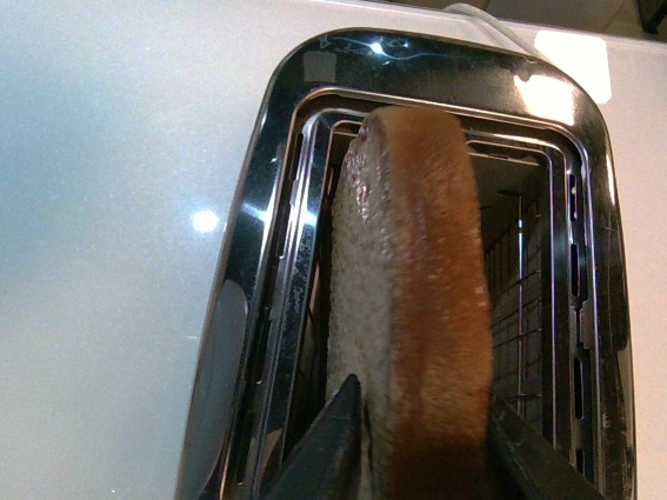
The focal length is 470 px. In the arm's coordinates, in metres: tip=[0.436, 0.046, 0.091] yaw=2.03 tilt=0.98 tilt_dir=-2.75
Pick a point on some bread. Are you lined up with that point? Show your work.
Bread: pixel (412, 271)
Where the gripper would land if lowered vertically: (413, 392)
Offset right in the image ~ -0.006 m
Offset up in the image ~ 0.014 m
Image right, in the arm's axes = (cos(yaw), sin(yaw)) = (cos(2.03), sin(2.03)) = (-0.443, 0.896)
Image up, in the arm's axes = (-sin(yaw), cos(yaw)) = (-0.896, -0.443)
Move = offset right * image right + offset up * image up = -0.006 * (-0.443, 0.896) + 0.014 * (-0.896, -0.443) = (-0.010, -0.012) m
New position = tip + move = (0.436, 0.046) + (-0.010, -0.012) = (0.426, 0.034) m
Distance to move = sqrt((-0.010)**2 + (-0.012)**2) = 0.016 m
Lined up (within 0.02 m)? 0.016 < 0.02, so yes
